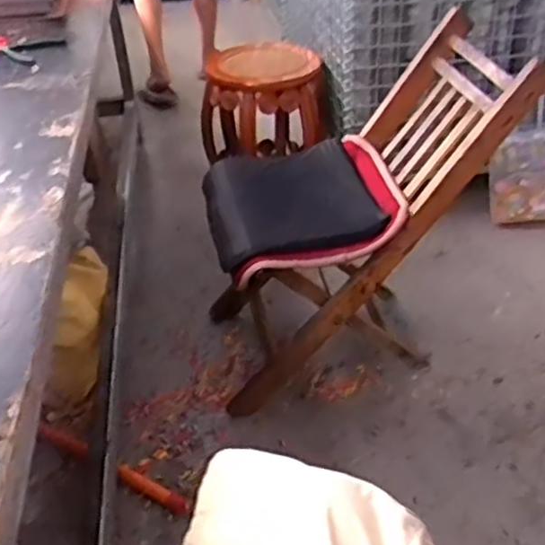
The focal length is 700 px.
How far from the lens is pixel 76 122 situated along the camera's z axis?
1173mm

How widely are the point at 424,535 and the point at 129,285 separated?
1266 millimetres

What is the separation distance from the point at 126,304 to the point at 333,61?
2.575 ft

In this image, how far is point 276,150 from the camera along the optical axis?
2.08 m

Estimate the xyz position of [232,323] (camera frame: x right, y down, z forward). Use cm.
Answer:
(-9.0, 11.5, 156.3)

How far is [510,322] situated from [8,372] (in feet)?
3.89

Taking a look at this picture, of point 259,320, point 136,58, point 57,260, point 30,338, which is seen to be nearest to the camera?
point 30,338

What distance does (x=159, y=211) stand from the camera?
8.187 feet

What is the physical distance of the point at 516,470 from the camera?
123.0cm

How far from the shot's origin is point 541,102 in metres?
1.70

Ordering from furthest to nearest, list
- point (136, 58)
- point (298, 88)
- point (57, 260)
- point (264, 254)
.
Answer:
1. point (136, 58)
2. point (298, 88)
3. point (264, 254)
4. point (57, 260)

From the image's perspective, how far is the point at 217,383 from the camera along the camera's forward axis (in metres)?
1.43

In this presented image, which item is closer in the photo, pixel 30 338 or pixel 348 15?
pixel 30 338

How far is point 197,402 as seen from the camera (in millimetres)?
1388

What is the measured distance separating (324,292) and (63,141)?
1.702 feet

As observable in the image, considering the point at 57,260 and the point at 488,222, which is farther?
the point at 488,222

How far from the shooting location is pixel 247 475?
0.64 metres

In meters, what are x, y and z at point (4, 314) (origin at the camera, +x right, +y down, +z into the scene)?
(-0.293, 0.047, 0.776)

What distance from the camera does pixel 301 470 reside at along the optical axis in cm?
59.6

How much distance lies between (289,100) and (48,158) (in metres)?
0.85

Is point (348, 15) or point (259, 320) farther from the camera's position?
point (348, 15)

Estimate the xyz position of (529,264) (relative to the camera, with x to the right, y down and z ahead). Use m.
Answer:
(0.589, -0.019, 1.572)

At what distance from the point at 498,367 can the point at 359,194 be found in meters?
0.45
